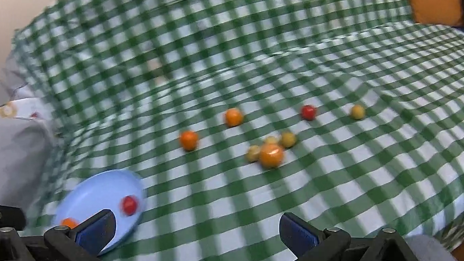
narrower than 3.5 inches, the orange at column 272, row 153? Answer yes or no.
yes
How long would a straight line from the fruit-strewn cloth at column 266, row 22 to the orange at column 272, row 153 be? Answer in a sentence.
As the crow flies, the fruit-strewn cloth at column 266, row 22 to the orange at column 272, row 153 is 19.4 inches.
